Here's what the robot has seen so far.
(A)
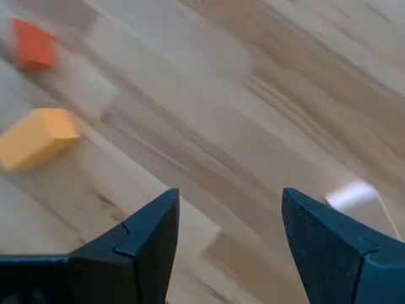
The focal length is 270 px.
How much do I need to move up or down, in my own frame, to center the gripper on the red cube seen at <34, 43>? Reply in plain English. Nudge it 6.1 centimetres up.
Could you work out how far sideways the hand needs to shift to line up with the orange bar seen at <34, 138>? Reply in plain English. My estimate is 15.4 centimetres to the left.
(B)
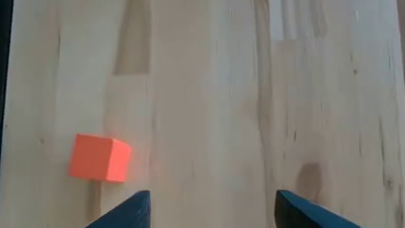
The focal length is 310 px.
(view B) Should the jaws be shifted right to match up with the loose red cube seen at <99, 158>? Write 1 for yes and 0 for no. 0
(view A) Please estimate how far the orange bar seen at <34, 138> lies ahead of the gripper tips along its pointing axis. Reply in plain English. Estimated 11.7 centimetres.
